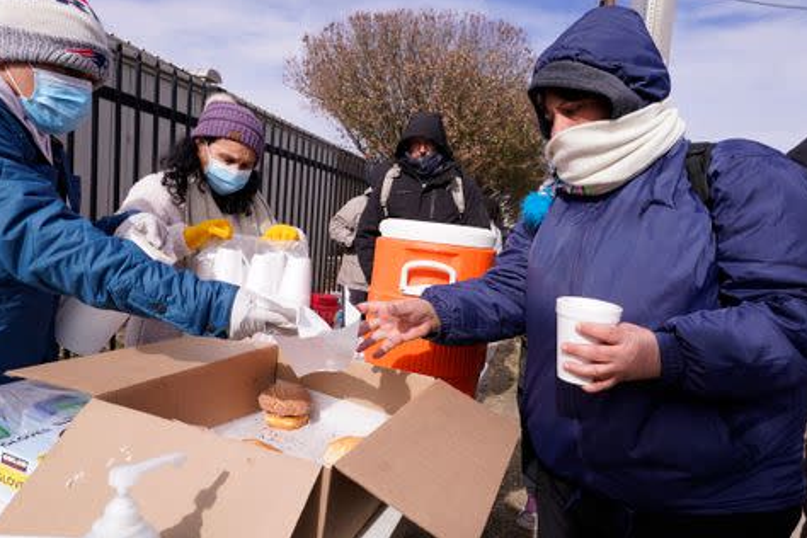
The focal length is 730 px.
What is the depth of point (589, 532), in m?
1.511
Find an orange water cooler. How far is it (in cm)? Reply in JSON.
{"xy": [421, 271], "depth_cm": 196.2}
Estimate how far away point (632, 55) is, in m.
1.405
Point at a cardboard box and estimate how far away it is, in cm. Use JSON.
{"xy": [247, 480], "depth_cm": 106.4}
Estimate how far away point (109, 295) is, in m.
1.321
